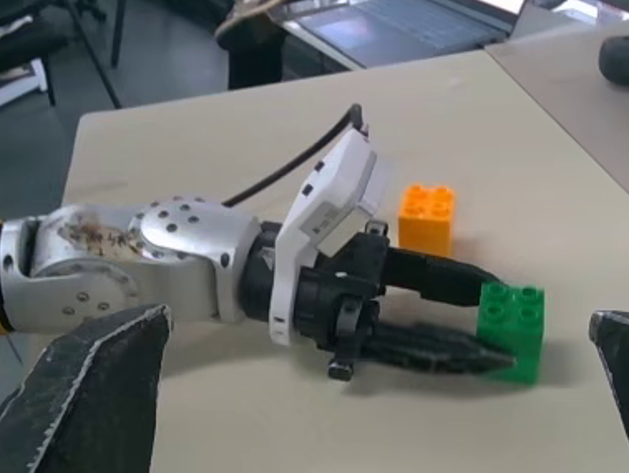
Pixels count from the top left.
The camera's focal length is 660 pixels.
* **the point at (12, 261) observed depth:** 0.31 metres.
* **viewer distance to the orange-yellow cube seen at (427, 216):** 0.37 metres.
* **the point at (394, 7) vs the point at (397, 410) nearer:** The point at (397, 410).
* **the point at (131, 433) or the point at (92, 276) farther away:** The point at (92, 276).
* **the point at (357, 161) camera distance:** 0.29 metres.
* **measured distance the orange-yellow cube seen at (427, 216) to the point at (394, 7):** 0.93 metres.
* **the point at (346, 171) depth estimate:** 0.28 metres.
